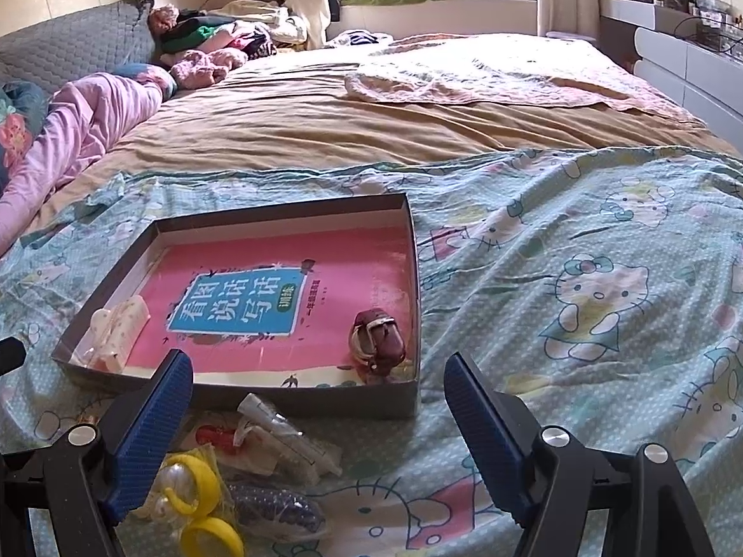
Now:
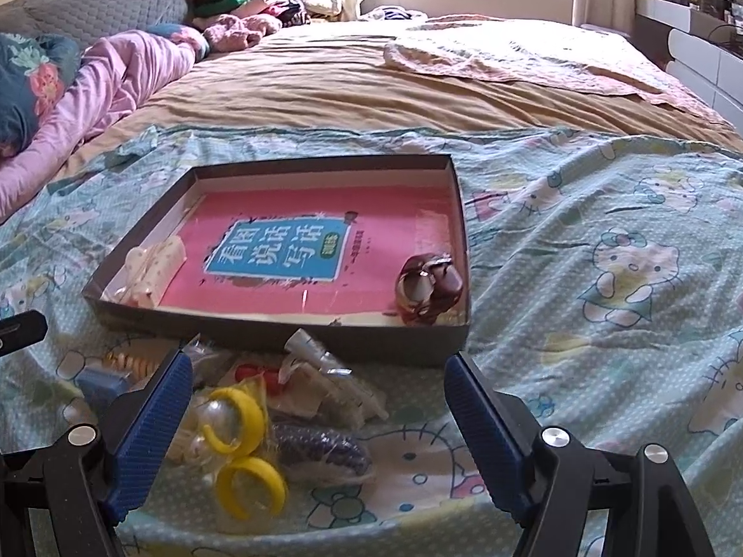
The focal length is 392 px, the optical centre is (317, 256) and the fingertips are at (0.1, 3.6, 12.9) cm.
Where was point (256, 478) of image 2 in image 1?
[215, 537]
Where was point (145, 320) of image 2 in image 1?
[112, 382]
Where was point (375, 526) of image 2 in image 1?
out of view
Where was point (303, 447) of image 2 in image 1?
[257, 508]
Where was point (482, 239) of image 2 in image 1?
[439, 281]
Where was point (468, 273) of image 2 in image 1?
[420, 323]
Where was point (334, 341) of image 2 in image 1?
[286, 401]
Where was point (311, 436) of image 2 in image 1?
[265, 497]
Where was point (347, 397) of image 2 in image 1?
[299, 457]
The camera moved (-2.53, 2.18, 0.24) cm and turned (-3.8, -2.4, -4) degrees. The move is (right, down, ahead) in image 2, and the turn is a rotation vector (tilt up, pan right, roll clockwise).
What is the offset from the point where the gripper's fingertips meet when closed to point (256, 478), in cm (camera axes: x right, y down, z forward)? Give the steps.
Match in image 1: (215, 537)
Lens distortion: too large to triangulate
Depth by eye ≈ 16.6 cm
Right of the camera ≈ -3.0 cm
Down from the camera ≈ 10.8 cm
Offset = (right, down, depth) - fingertips = (-3.0, 10.8, 16.6) - (0.1, 3.6, 12.9) = (-3.1, 7.2, 3.7) cm
Between the fingers? no
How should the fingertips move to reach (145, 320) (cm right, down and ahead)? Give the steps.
Match in image 1: (112, 382)
Lens distortion: too large to triangulate
Depth by eye ≈ 27.3 cm
Right of the camera ≈ -13.1 cm
Down from the camera ≈ 4.8 cm
Offset = (right, down, depth) - fingertips = (-13.1, 4.8, 27.3) - (0.1, 3.6, 12.9) = (-13.2, 1.2, 14.4) cm
Between the fingers? no
